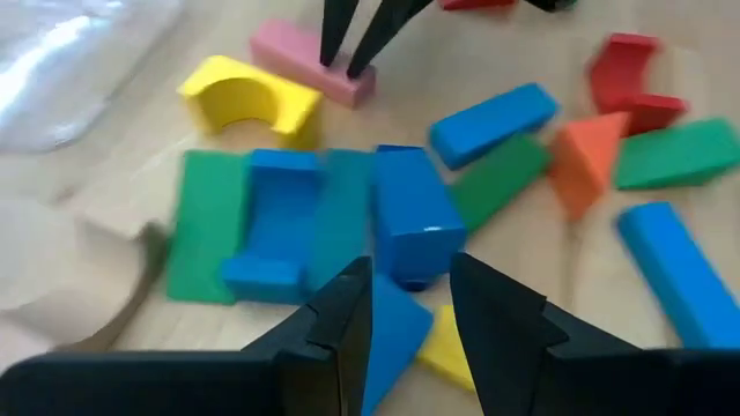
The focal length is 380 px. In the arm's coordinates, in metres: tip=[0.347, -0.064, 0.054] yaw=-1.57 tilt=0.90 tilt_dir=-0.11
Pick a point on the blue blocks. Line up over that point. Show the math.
Blue blocks: at (412, 225)
Spot straight below the gripper: (388, 309)
Offset right in the picture ≈ 0.007 m
Offset up in the picture ≈ 0.028 m
Picture right, in the arm's axes = (cos(yaw), sin(yaw)) = (cos(-1.57), sin(-1.57)) = (0.001, -1.000)
Picture up, in the arm's axes = (-sin(yaw), cos(yaw)) = (1.000, 0.001)
Move = offset right × picture right + offset up × picture up = 0.007 × (0.001, -1.000) + 0.028 × (1.000, 0.001) = (0.028, -0.007) m
New position = tip + move = (0.347, -0.064) + (0.028, -0.007) = (0.375, -0.071) m
Distance to move = √(0.028² + (-0.007)²) = 0.029 m
Already lined up (within 0.02 m)? 0.029 ≥ 0.02, so no
